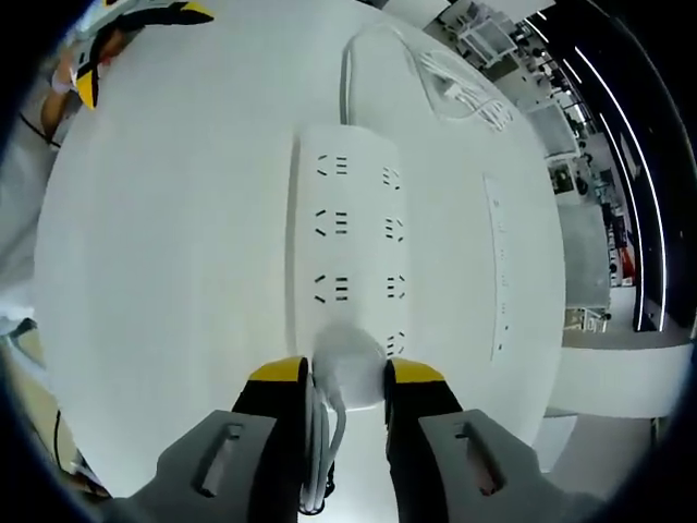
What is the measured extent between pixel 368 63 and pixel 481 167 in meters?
0.238

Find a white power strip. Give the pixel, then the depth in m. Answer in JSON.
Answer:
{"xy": [346, 245], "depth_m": 0.160}

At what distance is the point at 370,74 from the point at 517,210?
0.361 meters

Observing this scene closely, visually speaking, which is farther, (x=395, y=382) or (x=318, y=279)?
(x=318, y=279)

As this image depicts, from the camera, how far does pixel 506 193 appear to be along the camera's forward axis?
1.120 feet

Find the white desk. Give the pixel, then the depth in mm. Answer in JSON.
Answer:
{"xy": [163, 251], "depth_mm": 133}

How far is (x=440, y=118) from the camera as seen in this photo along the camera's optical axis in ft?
0.911

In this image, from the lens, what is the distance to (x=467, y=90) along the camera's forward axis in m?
0.281

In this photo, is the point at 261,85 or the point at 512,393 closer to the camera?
the point at 261,85

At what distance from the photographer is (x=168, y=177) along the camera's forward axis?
0.444 ft

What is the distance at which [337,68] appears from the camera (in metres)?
0.211

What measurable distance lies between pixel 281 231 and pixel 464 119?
1.210ft

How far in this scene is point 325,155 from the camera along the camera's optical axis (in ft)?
0.546

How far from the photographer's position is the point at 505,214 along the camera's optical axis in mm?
327

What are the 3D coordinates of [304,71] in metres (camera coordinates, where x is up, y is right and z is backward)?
(0.214, -0.049, -0.193)

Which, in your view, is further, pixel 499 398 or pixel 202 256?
pixel 499 398

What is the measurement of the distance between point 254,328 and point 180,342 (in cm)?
6.3

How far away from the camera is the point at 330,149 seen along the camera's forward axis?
16.8cm

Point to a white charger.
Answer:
(349, 365)

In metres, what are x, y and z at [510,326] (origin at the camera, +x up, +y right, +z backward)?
(-0.112, 0.277, -0.310)
